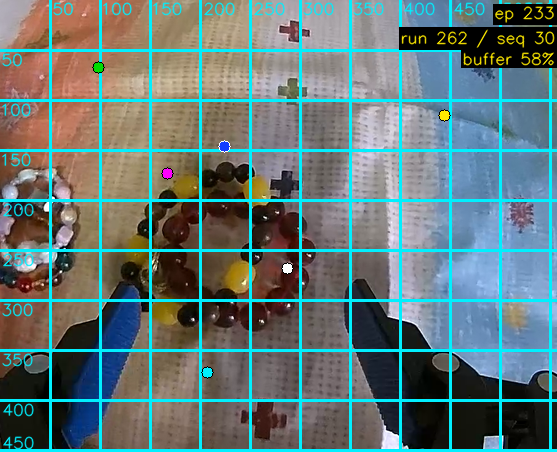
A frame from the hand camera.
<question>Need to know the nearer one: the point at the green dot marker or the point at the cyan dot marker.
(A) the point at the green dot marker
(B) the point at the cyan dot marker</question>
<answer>B</answer>
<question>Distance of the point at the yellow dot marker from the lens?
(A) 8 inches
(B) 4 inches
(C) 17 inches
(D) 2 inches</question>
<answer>A</answer>
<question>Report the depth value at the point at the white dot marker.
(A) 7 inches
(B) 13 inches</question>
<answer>A</answer>
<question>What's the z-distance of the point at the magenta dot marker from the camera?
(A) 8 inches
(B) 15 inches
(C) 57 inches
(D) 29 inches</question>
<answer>A</answer>
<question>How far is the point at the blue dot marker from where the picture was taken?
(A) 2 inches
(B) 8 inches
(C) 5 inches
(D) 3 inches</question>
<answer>B</answer>
